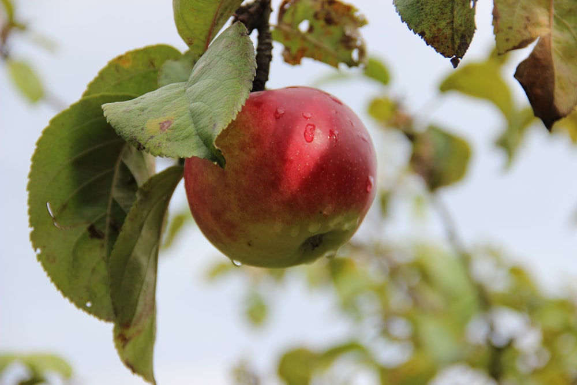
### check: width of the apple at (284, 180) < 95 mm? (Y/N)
Y.

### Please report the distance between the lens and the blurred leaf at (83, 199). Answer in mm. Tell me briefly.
It's about 362 mm away.

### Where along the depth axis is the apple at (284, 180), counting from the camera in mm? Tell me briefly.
Maybe 319 mm.

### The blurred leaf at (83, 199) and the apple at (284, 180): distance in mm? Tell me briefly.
It's about 90 mm.

